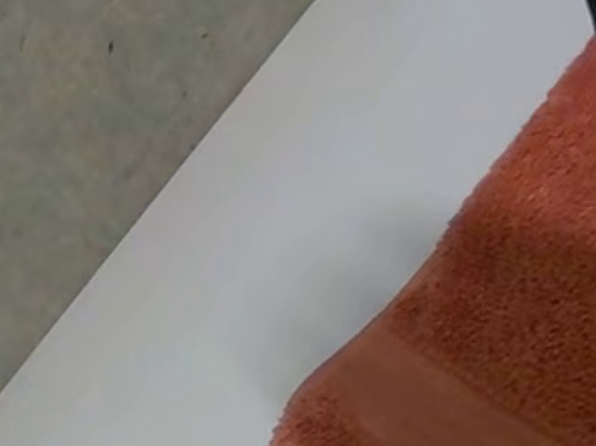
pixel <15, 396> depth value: 58.0 cm
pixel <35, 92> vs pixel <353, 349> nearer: Pixel <353, 349>
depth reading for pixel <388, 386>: 24.9 cm
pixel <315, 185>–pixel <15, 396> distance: 32.4 cm
